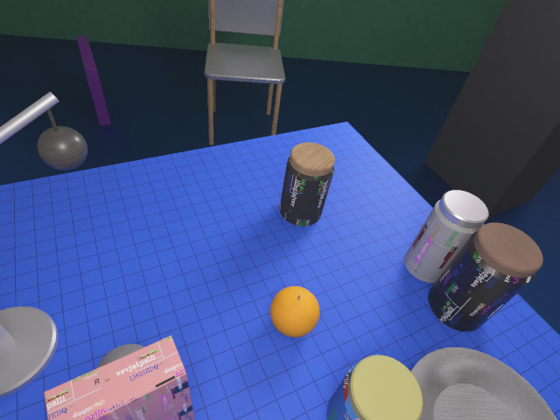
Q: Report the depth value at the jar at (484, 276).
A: about 442 millimetres
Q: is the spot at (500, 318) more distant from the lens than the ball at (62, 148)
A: yes
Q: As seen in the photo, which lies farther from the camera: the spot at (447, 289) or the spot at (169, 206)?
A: the spot at (169, 206)
